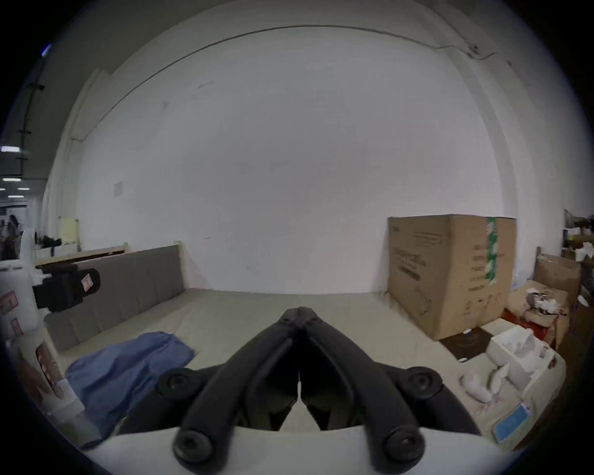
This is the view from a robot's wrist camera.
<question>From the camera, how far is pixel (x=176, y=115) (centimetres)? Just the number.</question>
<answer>110.6</answer>
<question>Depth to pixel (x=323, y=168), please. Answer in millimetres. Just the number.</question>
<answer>1054</answer>
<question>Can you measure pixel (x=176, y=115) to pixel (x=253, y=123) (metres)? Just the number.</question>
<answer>0.863</answer>
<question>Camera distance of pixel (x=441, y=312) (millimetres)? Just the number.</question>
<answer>468</answer>
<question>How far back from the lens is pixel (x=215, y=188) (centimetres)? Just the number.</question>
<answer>113.0</answer>
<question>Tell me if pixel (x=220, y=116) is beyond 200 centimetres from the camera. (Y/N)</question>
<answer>N</answer>
